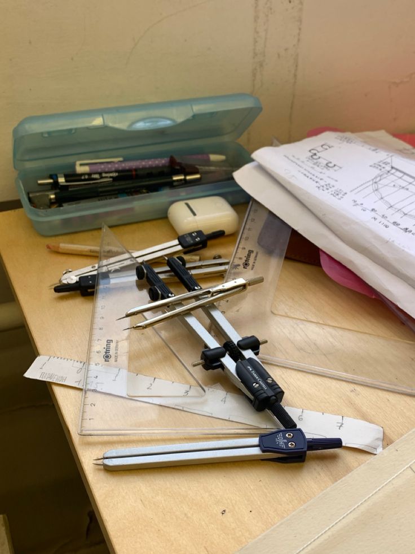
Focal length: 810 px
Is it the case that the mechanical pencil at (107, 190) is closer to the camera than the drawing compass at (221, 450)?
Nope
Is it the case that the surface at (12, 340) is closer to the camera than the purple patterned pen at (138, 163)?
Nope
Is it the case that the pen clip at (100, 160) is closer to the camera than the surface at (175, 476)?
Nope
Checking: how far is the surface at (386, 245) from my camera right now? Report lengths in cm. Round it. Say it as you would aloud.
Fifty-five centimetres
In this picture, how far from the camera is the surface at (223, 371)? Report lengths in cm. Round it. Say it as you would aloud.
Fifty-one centimetres
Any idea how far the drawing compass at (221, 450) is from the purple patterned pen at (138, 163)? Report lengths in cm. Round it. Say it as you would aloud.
Twenty-eight centimetres
